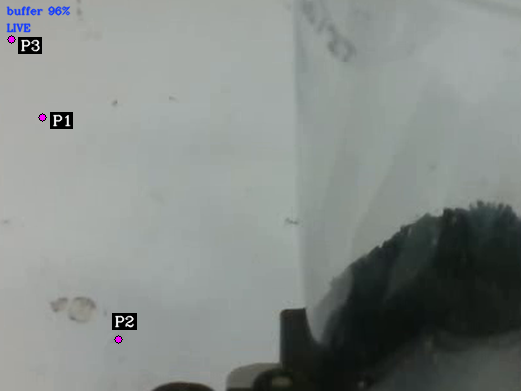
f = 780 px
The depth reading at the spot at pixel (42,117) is 42.6 cm.
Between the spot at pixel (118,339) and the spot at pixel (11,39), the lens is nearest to the spot at pixel (118,339).
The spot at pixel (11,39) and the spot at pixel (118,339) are 22.0 cm apart.
